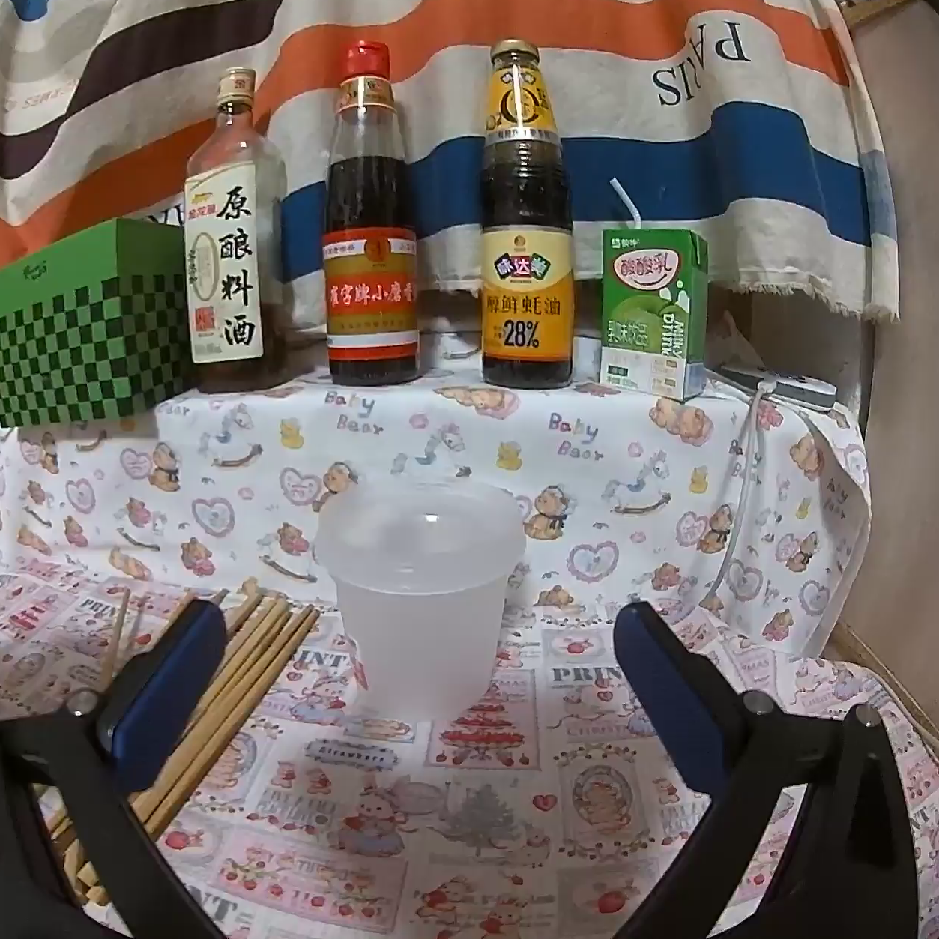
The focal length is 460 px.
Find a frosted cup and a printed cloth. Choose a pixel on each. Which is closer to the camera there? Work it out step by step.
Frosted cup: pixel (417, 558), depth: about 17.3 cm
Printed cloth: pixel (534, 815), depth: about 14.9 cm
Comparison: 14.9 < 17.3
Answer: printed cloth
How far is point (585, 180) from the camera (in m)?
0.260
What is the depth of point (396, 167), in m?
0.253
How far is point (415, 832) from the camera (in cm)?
14.5
